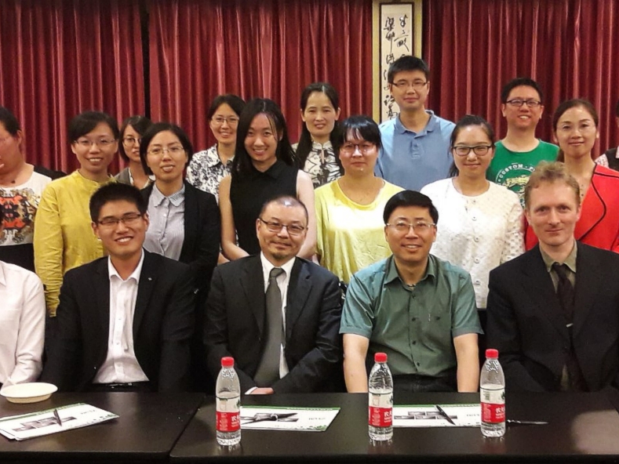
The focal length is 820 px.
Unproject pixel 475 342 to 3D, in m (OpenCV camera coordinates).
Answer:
(0.49, 0.33, 2.40)

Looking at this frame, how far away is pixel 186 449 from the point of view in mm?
1699

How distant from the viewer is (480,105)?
542 centimetres

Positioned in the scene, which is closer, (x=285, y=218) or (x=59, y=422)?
(x=59, y=422)

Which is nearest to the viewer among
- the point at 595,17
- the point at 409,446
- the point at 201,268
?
the point at 409,446

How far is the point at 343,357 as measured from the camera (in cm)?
253

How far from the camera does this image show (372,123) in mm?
2917

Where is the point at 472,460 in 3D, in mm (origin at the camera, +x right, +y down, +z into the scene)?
(322, 451, 1598)

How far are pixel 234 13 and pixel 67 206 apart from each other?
294cm

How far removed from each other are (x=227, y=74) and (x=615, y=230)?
11.2 ft

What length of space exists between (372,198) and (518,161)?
0.65 metres

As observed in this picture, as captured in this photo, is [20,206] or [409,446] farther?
[20,206]

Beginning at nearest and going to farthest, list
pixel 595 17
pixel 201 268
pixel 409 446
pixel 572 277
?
1. pixel 409 446
2. pixel 572 277
3. pixel 201 268
4. pixel 595 17

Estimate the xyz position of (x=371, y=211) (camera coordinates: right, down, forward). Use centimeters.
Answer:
(22, -7, 294)

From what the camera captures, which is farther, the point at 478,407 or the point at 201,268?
the point at 201,268

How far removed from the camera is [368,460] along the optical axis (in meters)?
1.63

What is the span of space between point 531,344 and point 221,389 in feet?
3.43

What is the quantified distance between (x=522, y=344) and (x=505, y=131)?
340cm

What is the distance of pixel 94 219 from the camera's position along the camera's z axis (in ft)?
8.63

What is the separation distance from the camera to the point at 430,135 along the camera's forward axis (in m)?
3.43

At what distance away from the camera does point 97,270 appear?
2.59 metres

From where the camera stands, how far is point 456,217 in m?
2.79

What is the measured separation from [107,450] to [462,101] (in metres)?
4.21
